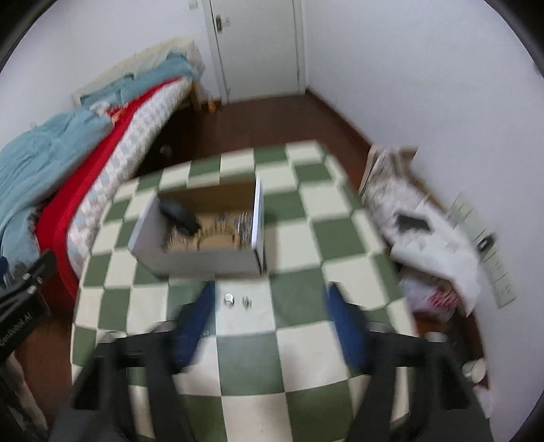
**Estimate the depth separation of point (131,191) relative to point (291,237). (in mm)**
117mm.

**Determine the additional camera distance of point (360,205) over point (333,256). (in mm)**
53mm.

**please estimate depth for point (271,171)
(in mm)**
406mm.

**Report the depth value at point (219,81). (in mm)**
1700mm.

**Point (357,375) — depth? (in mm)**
184mm.

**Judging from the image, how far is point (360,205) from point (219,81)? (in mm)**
2127mm.

